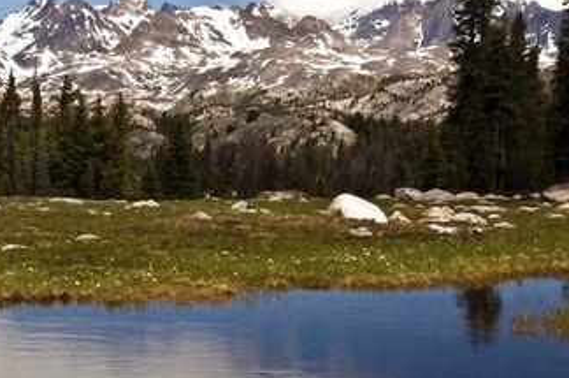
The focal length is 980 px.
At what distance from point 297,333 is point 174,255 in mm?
12582

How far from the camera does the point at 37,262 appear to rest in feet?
112

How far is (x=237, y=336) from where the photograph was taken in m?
25.0

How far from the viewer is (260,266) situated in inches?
1417

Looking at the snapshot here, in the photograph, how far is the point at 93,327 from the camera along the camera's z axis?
25.4 m

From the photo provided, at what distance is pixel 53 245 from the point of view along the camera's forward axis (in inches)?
1545

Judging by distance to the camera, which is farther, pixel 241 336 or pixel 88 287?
pixel 88 287

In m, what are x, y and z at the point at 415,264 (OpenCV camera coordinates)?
(4.89, 2.82, 37.93)

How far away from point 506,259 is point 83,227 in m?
19.2

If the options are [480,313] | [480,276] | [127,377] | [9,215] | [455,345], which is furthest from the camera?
[9,215]

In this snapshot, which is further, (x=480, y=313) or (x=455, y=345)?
(x=480, y=313)

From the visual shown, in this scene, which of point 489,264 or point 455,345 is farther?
point 489,264

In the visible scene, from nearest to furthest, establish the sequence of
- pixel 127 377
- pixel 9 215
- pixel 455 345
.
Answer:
pixel 127 377 → pixel 455 345 → pixel 9 215

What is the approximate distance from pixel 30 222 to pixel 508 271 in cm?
2264

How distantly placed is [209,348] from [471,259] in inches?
741

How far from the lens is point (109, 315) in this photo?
89.6ft

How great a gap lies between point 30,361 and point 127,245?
1877 cm

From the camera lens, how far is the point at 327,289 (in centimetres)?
3401

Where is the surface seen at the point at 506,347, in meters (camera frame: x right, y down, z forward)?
(5.36, 3.82, 24.81)

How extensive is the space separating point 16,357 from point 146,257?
15374mm

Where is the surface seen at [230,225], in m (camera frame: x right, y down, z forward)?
(-2.74, 1.87, 50.16)

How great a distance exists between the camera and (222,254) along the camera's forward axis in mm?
38497

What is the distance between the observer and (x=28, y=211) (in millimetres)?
53653
